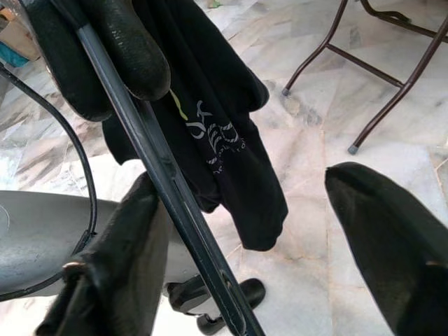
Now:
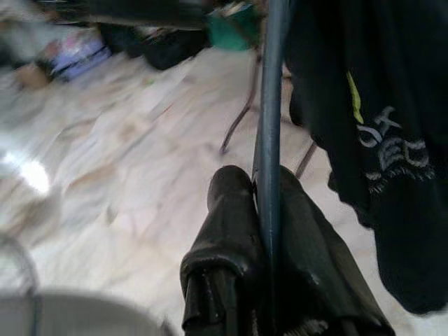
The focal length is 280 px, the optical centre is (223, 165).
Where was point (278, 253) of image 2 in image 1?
on the gripper
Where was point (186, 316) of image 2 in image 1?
on the gripper
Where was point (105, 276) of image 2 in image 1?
hidden
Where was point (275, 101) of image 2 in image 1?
moved
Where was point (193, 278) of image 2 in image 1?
on the gripper
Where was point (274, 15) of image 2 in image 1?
moved
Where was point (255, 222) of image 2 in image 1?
on the gripper
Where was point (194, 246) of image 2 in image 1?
on the gripper
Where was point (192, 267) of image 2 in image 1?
on the gripper
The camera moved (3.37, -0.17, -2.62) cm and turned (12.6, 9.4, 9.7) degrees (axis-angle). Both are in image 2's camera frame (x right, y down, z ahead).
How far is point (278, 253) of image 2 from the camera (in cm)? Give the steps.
Same point in image 1: it moves with the camera, so can't triangulate
Depth by eye ~ 6.1 cm
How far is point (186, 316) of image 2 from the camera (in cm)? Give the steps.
Same point in image 1: it moves with the camera, so can't triangulate
Depth by eye ~ 5.6 cm
